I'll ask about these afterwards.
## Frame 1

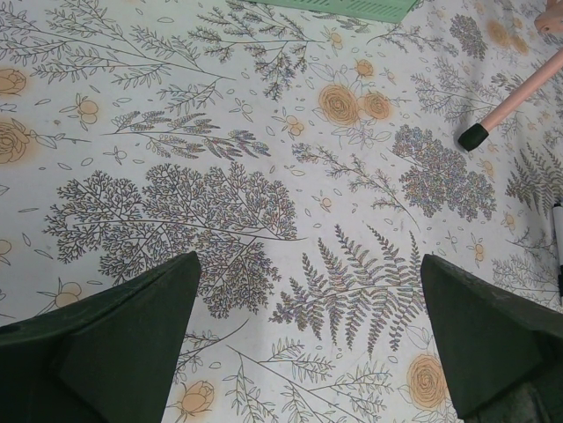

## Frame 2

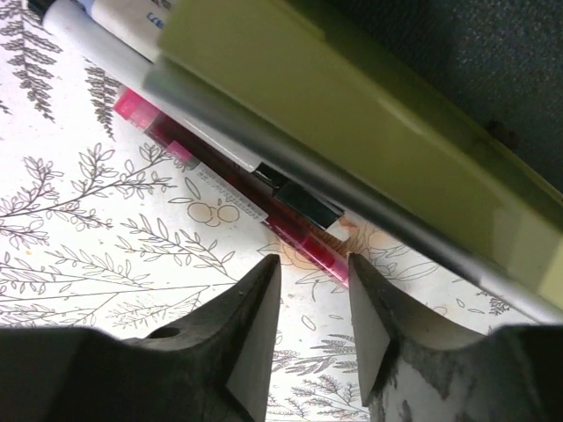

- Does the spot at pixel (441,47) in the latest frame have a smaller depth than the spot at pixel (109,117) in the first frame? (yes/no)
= Yes
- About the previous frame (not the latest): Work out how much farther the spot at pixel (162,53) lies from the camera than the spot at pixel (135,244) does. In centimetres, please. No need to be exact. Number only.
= 4
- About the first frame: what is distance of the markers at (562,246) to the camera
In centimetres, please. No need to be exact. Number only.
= 38
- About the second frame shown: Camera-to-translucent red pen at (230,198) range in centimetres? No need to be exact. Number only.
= 14
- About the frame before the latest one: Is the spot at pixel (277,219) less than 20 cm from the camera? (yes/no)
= No
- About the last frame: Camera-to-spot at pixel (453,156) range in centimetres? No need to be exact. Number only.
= 5
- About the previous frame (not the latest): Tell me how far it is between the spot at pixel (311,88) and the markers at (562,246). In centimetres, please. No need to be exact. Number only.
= 32
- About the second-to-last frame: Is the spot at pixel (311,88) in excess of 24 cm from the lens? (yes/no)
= Yes
